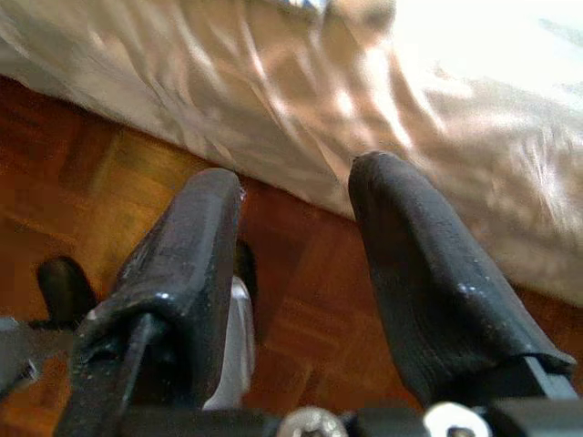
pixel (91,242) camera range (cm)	66.2
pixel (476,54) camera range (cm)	24.4
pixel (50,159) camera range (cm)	65.4
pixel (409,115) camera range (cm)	25.2
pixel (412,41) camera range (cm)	24.2
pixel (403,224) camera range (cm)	6.9
